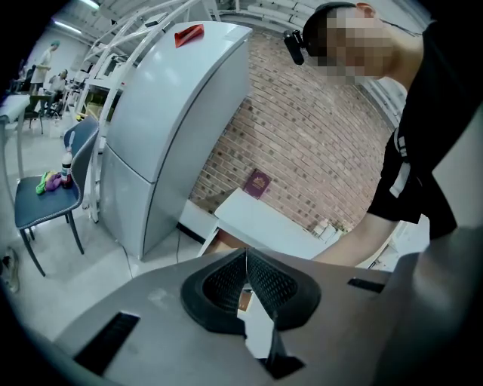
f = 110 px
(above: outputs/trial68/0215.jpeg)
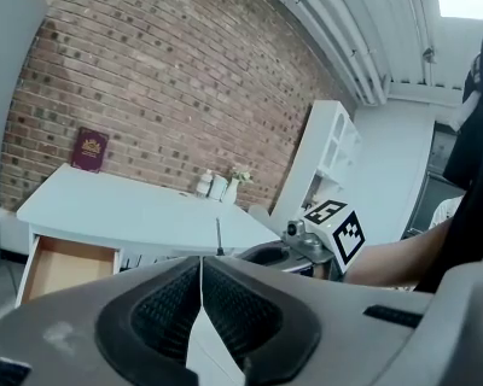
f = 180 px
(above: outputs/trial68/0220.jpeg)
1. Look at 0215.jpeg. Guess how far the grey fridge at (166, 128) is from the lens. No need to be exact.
Estimated at 36 centimetres.
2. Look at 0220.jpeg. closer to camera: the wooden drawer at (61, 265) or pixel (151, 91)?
Looks like the wooden drawer at (61, 265).
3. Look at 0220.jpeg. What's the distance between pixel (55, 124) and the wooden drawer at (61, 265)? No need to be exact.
Best guess: 70 centimetres.
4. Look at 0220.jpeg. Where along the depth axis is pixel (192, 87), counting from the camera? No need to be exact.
Roughly 97 centimetres.
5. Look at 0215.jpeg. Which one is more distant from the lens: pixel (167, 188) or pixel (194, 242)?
Pixel (194, 242) lies farther out.
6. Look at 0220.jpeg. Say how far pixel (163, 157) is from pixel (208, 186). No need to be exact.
Looks like 36 centimetres.
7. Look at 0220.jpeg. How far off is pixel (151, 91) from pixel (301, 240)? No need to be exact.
Approximately 102 centimetres.
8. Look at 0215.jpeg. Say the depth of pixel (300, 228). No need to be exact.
It's 93 centimetres away.
